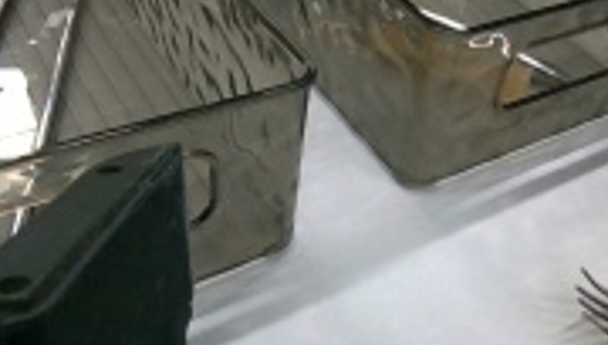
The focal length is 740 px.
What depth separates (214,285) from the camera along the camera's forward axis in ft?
0.842

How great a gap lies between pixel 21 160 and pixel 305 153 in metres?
0.139

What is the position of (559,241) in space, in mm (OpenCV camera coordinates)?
(100, 27, 277)

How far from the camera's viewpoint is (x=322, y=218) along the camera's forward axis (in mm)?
281

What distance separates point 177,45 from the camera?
0.324 metres

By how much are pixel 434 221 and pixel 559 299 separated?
0.055 metres

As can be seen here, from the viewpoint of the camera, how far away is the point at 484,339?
0.244 meters

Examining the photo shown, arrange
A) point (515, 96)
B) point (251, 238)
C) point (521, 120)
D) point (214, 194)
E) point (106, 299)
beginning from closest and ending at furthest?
point (106, 299)
point (214, 194)
point (251, 238)
point (521, 120)
point (515, 96)

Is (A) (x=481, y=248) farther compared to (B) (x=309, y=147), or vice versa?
(B) (x=309, y=147)

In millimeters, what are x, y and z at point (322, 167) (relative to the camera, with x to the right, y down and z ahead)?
(9, -2, 302)

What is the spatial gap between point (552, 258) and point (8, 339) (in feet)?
0.779

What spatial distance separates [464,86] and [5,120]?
7.16 inches

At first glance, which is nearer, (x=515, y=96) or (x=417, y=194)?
(x=417, y=194)

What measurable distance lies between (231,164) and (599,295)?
0.465 ft

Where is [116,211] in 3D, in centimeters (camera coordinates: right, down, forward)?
(-2.0, 0.4, 8.5)

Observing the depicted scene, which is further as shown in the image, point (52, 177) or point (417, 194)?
point (417, 194)

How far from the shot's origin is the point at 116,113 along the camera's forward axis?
315 millimetres

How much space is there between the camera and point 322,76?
32.8 cm

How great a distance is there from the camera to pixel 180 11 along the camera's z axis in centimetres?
30.6

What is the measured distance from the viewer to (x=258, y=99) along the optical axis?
211mm

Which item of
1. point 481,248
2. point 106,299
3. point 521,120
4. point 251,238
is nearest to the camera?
point 106,299

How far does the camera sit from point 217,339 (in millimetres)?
241

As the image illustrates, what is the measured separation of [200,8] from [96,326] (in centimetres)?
22.3
